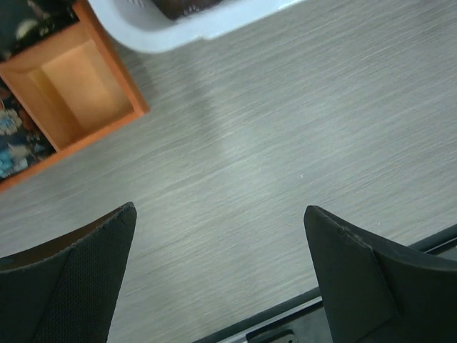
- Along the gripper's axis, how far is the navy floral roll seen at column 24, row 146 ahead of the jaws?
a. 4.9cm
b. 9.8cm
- b. 9.8cm
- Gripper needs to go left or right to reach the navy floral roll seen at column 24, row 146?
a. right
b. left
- b. left
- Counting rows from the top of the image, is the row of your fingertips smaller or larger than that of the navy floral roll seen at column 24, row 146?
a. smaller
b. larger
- b. larger
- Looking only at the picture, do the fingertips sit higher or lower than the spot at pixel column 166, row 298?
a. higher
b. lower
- a. higher
